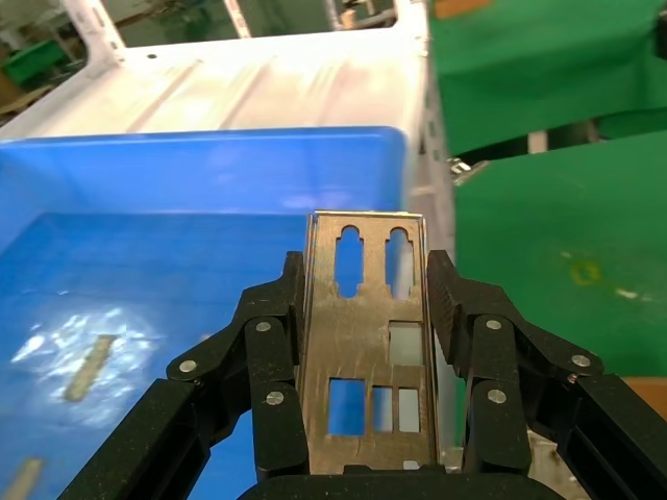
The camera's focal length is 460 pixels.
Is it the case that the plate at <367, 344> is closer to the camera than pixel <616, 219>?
yes
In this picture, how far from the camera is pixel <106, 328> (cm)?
30.1
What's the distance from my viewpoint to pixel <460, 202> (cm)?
75.9
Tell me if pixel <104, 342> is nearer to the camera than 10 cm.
no
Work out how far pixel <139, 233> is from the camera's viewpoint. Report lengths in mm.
377
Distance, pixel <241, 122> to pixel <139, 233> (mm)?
203
